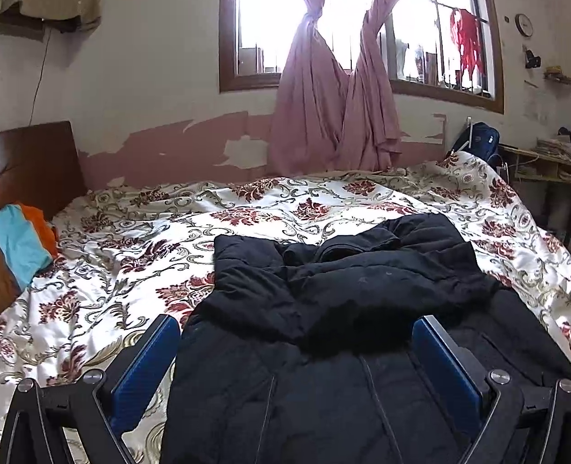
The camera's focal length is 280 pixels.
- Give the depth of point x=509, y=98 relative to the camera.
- About 1265 mm.
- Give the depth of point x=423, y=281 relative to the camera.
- About 365 mm.
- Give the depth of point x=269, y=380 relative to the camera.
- About 284 mm.
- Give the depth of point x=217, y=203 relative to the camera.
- About 1023 mm.
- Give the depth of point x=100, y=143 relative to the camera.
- About 1301 mm.
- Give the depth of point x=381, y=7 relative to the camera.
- About 1165 mm.
